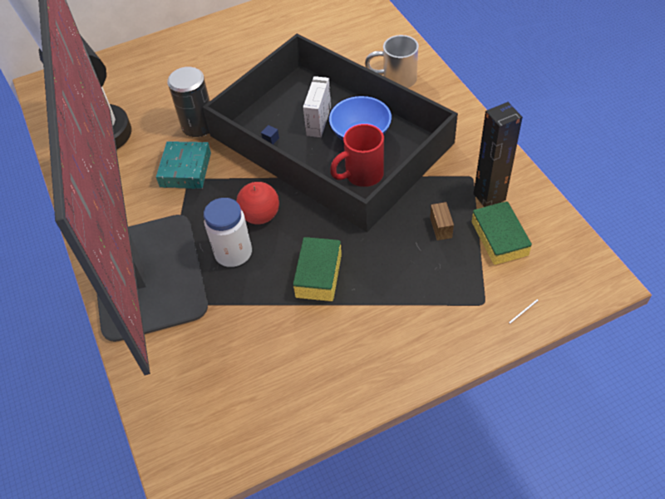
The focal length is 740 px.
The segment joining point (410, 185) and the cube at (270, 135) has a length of 0.9 feet.
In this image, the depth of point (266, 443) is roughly 3.4 feet.
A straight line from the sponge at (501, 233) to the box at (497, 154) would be 0.4 feet long.
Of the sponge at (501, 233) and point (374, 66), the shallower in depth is the sponge at (501, 233).
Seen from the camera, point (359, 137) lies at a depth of 4.3 feet.
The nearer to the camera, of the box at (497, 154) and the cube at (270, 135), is the box.
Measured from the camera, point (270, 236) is 4.1 feet away.
